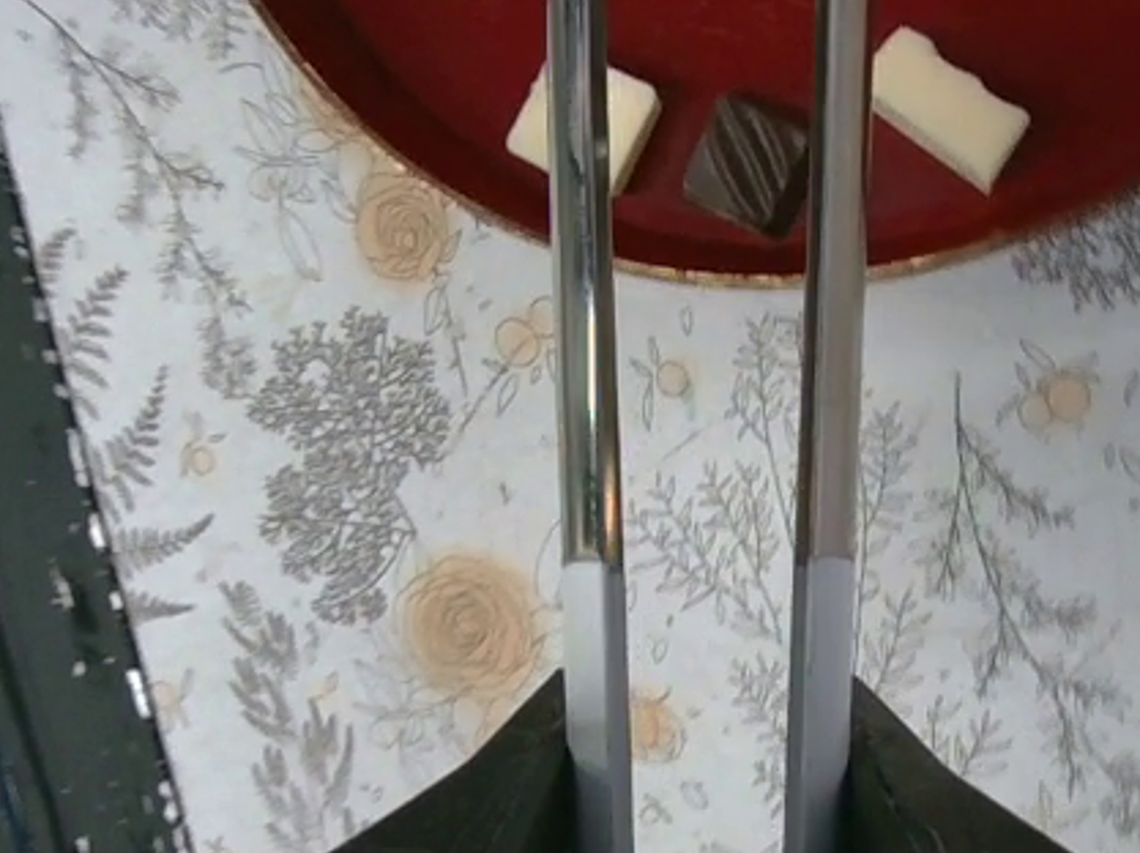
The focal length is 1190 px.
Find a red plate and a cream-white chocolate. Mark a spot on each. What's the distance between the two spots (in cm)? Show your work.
Red plate: at (1135, 1), depth ≈ 24.5 cm
Cream-white chocolate: at (950, 116), depth ≈ 24.4 cm
Difference across the image ≈ 4.6 cm
Depth difference = 24.5 − 24.4 = 0.1 cm
Straight-line distance = √(difference across the image² + depth difference²) = √(4.6² + 0.1²) = 4.6 cm
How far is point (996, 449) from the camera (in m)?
0.275
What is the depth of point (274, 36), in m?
0.273
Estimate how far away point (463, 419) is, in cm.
30.8
